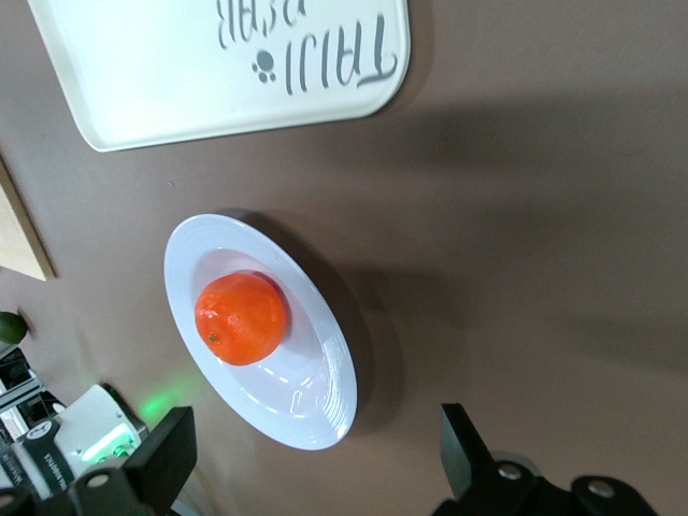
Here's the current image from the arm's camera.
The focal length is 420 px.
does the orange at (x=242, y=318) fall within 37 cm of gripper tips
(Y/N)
Y

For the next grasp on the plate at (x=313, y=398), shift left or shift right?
left

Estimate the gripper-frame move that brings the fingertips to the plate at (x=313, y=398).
left by 1.5 cm, then down by 7.7 cm, then forward by 17.5 cm

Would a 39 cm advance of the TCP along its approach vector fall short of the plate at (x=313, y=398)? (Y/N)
N

